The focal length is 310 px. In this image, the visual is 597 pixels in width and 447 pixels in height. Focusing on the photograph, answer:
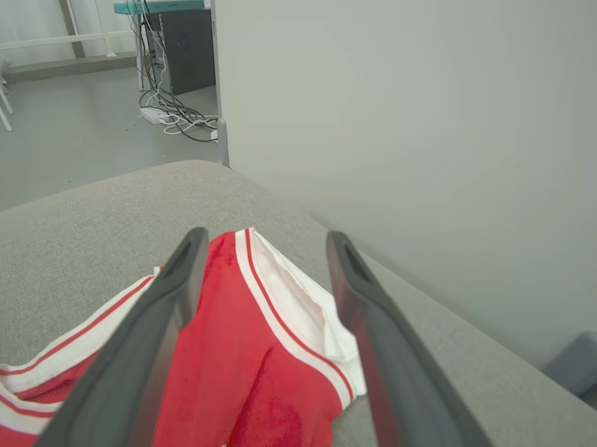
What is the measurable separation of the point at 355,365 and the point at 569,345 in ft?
1.331

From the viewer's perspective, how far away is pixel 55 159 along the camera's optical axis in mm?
1181

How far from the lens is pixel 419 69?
45.6cm

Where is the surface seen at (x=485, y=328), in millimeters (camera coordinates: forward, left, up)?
(533, -311, -175)

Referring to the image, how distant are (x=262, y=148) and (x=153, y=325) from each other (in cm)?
80.8

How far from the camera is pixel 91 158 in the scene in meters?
1.192

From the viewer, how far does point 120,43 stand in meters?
2.299

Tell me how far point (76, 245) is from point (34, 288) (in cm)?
6.1

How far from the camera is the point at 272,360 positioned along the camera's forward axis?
8.53 inches

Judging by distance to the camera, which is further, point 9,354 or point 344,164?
point 344,164

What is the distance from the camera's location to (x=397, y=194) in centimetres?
56.6

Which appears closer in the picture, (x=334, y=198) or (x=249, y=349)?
(x=249, y=349)

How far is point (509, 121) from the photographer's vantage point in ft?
1.315

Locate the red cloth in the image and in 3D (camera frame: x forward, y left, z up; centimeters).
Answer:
[245, 372], at (20.6, 3.7, -10.3)

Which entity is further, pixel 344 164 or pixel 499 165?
pixel 344 164

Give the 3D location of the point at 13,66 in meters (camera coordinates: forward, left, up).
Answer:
(1.908, 2.059, 1.146)

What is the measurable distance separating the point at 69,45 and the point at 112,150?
1621 mm

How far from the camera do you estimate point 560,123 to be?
0.365 meters
